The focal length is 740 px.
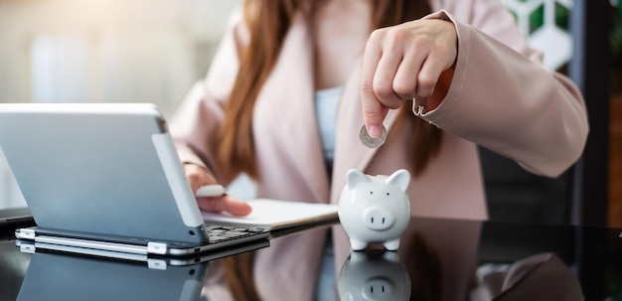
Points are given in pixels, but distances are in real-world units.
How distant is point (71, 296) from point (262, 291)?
6.0 inches

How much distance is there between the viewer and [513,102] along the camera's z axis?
894mm

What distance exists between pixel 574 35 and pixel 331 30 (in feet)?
3.45

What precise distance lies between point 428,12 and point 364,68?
0.70 m

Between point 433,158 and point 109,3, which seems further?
point 109,3

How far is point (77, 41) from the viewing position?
2490mm

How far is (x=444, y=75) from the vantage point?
2.70ft

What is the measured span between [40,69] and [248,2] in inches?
44.0

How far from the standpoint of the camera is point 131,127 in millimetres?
651

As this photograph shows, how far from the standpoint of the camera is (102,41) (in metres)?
2.54

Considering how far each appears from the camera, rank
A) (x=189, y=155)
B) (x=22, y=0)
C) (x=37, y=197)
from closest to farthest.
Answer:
(x=37, y=197) → (x=189, y=155) → (x=22, y=0)

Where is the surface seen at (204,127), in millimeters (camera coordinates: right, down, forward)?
(-210, -45, 1456)

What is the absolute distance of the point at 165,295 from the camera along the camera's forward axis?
0.57 meters

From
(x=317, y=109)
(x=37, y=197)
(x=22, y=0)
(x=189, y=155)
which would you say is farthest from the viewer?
(x=22, y=0)

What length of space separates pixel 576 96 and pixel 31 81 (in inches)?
70.8

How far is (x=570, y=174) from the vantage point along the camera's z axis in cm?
224

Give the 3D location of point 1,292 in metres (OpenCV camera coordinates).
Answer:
(-0.24, 0.11, 0.58)

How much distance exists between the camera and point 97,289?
59cm

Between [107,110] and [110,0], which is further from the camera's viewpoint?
[110,0]

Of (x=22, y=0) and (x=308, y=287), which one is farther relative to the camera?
(x=22, y=0)

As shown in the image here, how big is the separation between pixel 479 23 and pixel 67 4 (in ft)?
5.20

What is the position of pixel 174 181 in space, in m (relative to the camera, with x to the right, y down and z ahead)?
(-0.12, 0.03, 0.67)

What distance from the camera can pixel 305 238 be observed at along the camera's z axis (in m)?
0.90
